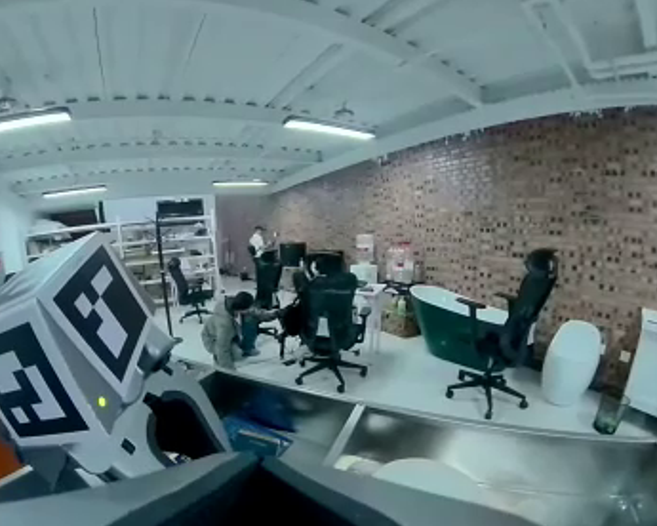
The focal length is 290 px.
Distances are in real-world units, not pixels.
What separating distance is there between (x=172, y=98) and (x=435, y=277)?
11.907 ft

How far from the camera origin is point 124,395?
0.102 meters

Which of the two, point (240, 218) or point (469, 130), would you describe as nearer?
point (469, 130)

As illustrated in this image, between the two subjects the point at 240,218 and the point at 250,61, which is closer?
the point at 250,61

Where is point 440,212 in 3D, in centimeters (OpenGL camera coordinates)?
(134.8, 61.8, -349.9)

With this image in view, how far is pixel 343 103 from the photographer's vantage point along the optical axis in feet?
11.070

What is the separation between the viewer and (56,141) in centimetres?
274.9

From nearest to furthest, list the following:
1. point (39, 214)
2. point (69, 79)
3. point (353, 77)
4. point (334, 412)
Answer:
point (334, 412)
point (69, 79)
point (353, 77)
point (39, 214)

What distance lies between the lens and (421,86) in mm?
2963

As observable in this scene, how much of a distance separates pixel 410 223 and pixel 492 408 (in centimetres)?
246.5

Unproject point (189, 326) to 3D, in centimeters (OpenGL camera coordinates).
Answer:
(-203.3, -91.0, -381.5)

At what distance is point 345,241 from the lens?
483.1 centimetres

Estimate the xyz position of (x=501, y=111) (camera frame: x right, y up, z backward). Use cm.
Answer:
(179.9, 156.7, -275.7)

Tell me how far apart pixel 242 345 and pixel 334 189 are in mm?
3158

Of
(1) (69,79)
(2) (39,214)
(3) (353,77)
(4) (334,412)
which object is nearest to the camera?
(4) (334,412)

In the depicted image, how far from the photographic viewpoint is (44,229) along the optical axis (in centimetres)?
345.3

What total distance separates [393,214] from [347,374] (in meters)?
2.362

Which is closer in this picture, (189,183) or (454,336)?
(454,336)

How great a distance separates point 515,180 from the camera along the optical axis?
2.798m

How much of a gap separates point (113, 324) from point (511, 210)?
11.262ft

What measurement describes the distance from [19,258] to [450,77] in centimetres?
641.5

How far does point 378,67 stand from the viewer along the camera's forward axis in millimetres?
2616

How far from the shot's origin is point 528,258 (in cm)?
180.5
